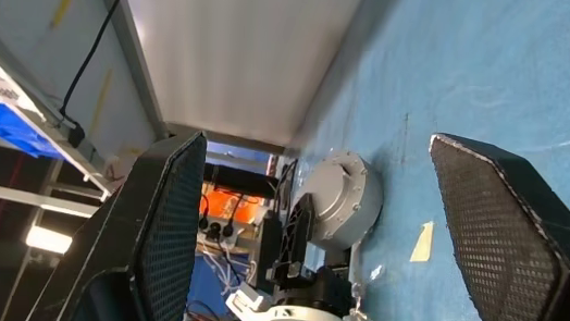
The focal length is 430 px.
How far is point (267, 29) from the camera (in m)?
0.890
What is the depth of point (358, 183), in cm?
39.1
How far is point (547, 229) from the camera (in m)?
0.064
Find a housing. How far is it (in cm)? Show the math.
Pixel: (344, 196)
Opposite edges: (312, 229), (369, 169)
Size in the image = sqrt((369 - 312)^2 + (229 - 169)^2) = 83 px
Physical size: about 7.8 cm
Depth = focal length * physical size / size in the image = 430 * 7.8 / 83 = 40.4 cm
